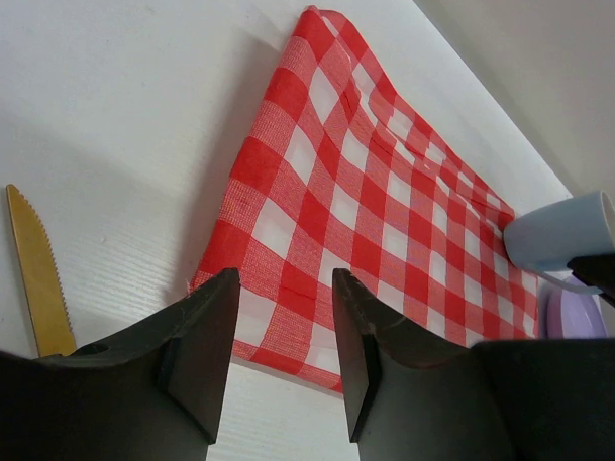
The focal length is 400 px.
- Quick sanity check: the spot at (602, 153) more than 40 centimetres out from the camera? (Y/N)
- Y.
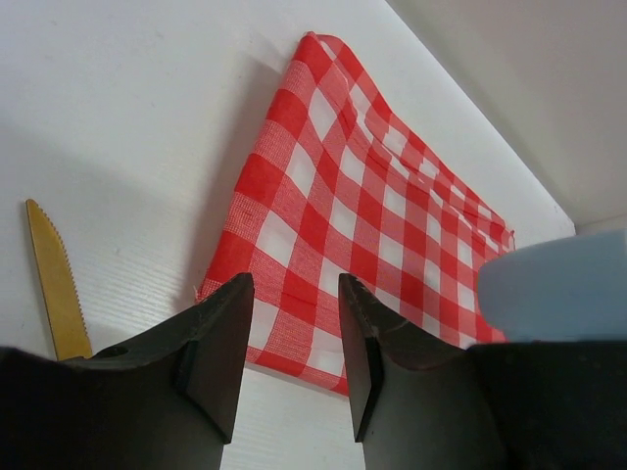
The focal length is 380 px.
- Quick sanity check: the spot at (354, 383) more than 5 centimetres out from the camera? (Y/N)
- Y.
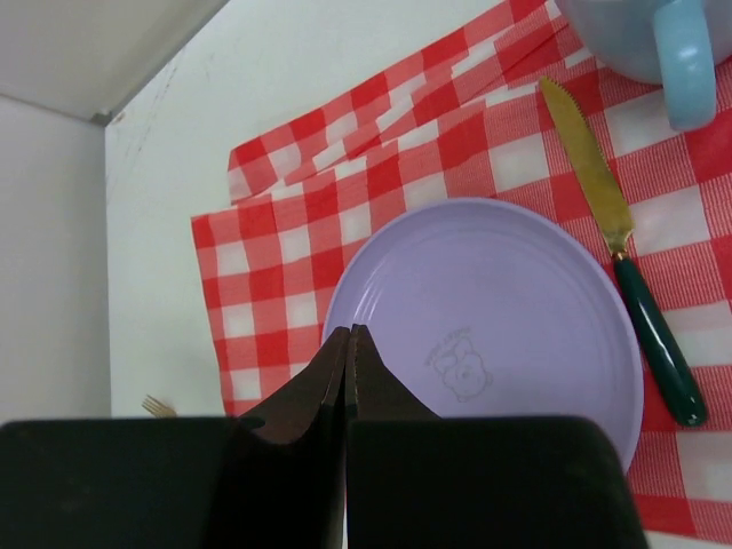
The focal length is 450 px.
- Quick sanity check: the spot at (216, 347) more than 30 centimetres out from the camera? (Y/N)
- Y.
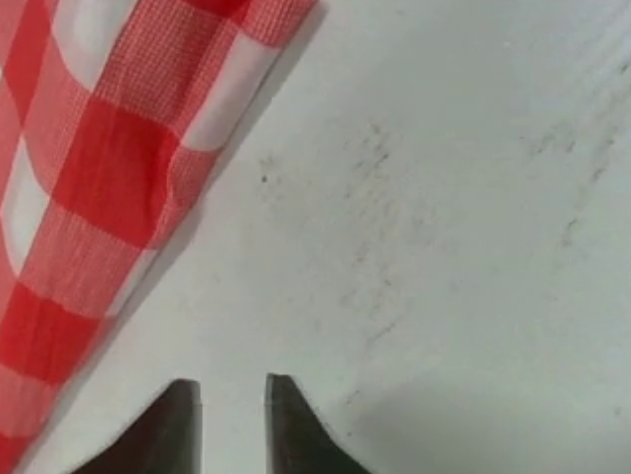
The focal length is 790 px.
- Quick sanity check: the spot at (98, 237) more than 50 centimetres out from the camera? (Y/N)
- N.
